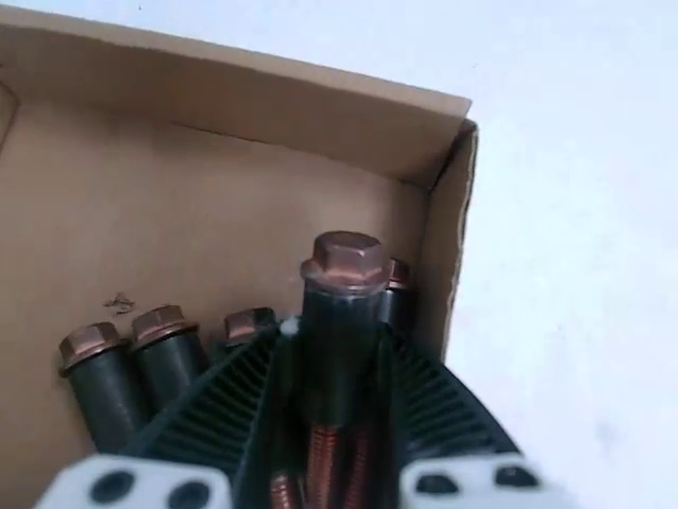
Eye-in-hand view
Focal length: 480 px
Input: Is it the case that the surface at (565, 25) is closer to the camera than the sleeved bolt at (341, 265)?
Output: no
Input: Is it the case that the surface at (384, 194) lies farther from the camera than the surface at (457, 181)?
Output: yes
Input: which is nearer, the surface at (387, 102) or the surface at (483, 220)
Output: surface at (387, 102)
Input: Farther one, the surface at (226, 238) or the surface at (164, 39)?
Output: surface at (226, 238)
